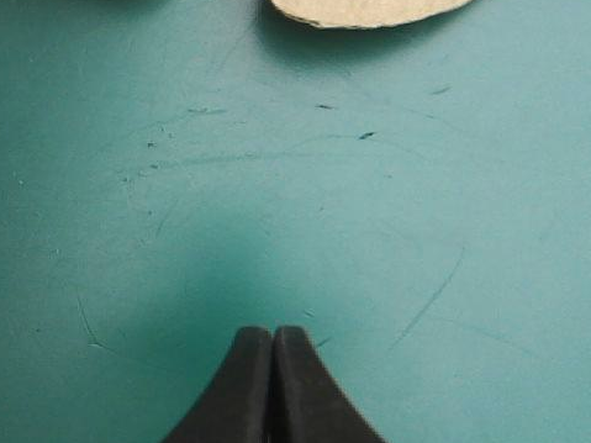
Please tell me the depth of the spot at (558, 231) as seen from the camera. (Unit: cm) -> That's 24.2 cm.
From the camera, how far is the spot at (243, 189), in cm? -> 22.7 cm.
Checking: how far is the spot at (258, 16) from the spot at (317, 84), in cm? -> Approximately 3.4 cm.
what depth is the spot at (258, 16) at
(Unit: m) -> 0.230 m.
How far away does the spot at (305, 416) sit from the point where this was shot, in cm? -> Maybe 8.6 cm.
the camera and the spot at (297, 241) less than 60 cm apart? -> Yep
